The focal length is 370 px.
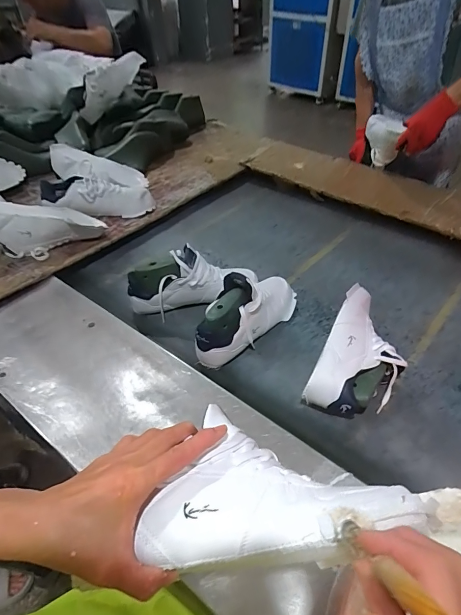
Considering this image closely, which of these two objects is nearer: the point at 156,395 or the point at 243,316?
the point at 156,395

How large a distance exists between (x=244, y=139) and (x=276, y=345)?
1.00 m

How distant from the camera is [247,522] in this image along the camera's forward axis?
25.1 cm

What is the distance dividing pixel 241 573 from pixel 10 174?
1.19 metres

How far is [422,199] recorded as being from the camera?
107.4cm

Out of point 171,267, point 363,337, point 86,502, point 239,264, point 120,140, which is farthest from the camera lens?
point 120,140

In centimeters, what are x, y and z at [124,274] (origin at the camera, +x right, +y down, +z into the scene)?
(-25.9, -7.6, 93.2)

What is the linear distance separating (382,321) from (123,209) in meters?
0.72

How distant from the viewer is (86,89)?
1.35 meters

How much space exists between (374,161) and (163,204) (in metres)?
0.70

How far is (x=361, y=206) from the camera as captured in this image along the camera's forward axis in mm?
1083

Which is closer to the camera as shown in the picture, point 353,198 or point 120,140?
point 353,198

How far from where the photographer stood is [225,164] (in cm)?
130.0

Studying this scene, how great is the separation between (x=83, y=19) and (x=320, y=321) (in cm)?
223.8

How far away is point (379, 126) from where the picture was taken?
1152 mm

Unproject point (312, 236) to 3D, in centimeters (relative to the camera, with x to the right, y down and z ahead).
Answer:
(22.6, -18.9, 102.7)

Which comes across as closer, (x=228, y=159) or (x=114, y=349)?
(x=114, y=349)

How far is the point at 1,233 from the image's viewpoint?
2.782 ft

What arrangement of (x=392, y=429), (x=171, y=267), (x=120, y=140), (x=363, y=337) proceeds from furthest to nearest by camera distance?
1. (x=120, y=140)
2. (x=171, y=267)
3. (x=363, y=337)
4. (x=392, y=429)

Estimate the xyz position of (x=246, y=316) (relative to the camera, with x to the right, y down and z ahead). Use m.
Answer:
(0.032, 0.020, 0.689)

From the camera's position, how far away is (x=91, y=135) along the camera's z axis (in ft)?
4.72

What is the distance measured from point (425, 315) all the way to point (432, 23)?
0.81 m

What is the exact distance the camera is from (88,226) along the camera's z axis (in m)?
0.93
